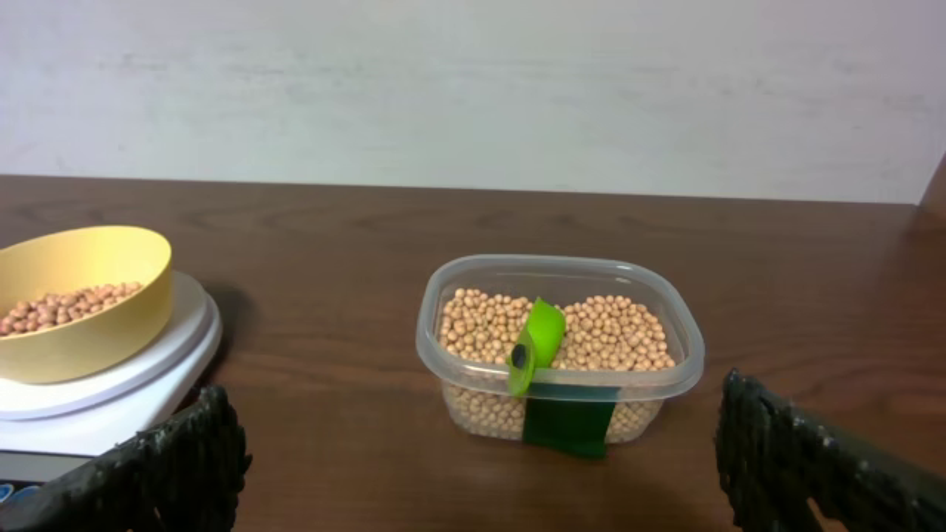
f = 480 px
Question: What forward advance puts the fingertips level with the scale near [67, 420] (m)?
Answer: Around 0.133 m forward.

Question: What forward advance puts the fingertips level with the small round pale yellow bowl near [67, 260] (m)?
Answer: Around 0.220 m forward.

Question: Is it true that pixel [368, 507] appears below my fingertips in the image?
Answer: Yes.

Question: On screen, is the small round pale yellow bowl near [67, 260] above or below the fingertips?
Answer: In the camera image, the small round pale yellow bowl near [67, 260] is above the fingertips.

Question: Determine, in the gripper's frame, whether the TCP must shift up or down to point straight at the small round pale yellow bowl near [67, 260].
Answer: Shift down.

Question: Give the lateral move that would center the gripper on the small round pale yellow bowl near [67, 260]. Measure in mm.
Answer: From here, 274 mm left.

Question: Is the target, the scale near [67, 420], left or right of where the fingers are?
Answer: My answer: left.

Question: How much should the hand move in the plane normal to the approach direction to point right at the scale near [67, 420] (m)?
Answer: Go 0.227 m left and 0.121 m down.

